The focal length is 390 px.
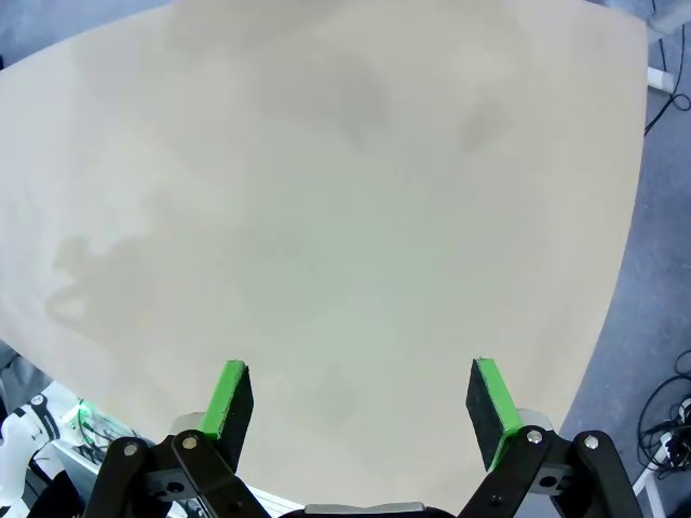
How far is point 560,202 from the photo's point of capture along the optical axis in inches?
10.71

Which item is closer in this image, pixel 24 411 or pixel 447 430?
pixel 447 430

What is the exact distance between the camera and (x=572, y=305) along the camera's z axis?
0.290m

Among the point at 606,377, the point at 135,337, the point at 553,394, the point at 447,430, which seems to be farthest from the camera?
the point at 606,377

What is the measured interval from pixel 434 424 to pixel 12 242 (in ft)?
2.454

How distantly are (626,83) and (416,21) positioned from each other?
176mm

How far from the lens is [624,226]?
0.258 metres

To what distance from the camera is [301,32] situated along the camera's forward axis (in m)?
0.292

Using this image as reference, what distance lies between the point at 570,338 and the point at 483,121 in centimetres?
19.7

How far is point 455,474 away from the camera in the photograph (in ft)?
1.233

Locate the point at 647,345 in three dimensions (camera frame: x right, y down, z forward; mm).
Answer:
(1019, 272, 1026)

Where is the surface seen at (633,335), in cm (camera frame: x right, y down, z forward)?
(95.0, 23.0, 103.6)

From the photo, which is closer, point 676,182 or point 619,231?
point 619,231

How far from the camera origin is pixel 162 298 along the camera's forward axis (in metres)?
0.423

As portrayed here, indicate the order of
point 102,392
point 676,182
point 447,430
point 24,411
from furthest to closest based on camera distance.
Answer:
point 676,182
point 24,411
point 102,392
point 447,430

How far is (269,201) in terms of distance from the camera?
1.134 ft

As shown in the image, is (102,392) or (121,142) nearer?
(121,142)

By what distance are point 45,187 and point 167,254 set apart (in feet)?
0.899

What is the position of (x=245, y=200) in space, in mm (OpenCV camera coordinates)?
(-94, -61, 353)

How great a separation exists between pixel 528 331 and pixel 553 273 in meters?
0.056

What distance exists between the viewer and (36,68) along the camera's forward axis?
0.402 metres

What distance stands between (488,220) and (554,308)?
95 mm

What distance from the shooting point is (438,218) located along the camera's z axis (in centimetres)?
30.6
